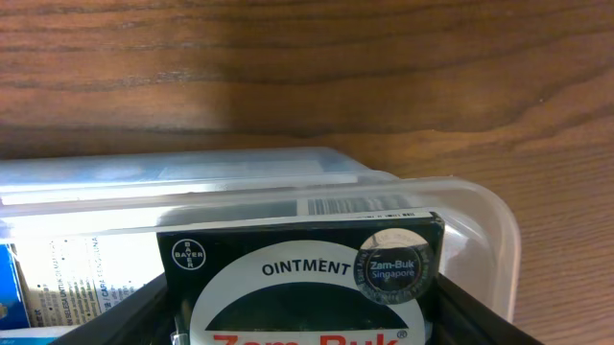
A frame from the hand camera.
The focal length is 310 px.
Q1. gap between jaw tips and the dark green Zam-Buk ointment box at 289,268 (mm)?
A1. 31mm

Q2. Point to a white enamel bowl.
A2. No white enamel bowl in this image

